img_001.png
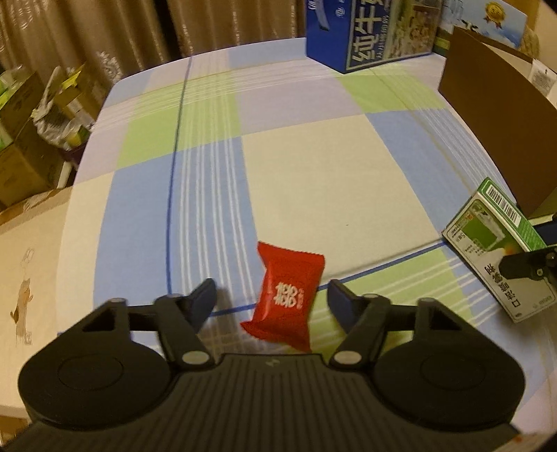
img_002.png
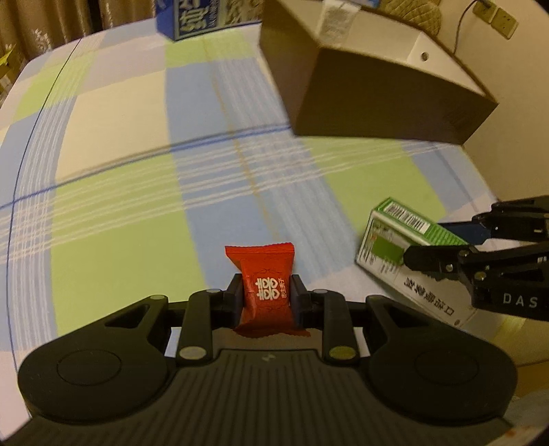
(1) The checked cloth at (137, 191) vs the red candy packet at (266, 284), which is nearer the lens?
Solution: The red candy packet
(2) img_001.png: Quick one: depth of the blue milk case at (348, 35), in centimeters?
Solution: 27.6 cm
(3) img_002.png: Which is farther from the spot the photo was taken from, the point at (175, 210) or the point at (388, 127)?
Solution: The point at (388, 127)
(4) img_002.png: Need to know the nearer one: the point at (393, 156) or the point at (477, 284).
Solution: The point at (477, 284)
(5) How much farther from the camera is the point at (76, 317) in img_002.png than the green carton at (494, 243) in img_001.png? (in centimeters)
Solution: 2.4 cm
